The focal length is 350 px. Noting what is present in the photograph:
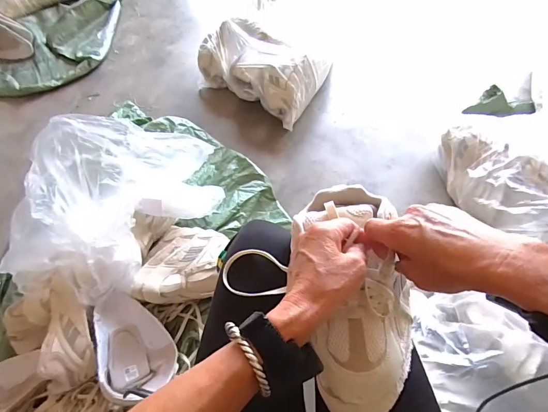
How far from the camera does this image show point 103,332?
73.0cm

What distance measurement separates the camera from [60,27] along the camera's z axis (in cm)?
156.8

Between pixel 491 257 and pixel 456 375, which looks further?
pixel 456 375

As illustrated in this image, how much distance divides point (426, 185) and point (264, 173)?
460mm

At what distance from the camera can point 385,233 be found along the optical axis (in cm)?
30.9

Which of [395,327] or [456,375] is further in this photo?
[456,375]

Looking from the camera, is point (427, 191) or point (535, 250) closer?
point (535, 250)

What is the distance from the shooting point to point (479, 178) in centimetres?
85.6

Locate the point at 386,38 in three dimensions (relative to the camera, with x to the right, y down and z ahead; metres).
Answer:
(0.428, -0.636, 1.341)

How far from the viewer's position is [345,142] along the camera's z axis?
1100 millimetres

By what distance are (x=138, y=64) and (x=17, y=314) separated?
3.363 feet

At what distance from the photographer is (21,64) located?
1.51 m

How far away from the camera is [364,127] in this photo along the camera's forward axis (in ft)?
3.70

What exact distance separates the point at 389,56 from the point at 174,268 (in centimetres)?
107.3

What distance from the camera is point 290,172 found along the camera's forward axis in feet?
3.42

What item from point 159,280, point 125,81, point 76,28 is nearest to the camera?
point 159,280

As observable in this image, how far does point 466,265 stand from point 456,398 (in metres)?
0.48

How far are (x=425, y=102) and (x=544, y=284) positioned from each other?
1.07 metres

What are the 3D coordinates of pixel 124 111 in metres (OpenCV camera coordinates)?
(-0.524, -0.331, 1.241)

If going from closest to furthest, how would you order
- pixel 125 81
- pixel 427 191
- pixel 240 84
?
pixel 427 191 < pixel 240 84 < pixel 125 81

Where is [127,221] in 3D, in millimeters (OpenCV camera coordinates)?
(-314, 34, 760)

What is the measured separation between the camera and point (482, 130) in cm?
89.4

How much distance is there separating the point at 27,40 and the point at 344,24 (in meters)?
1.36
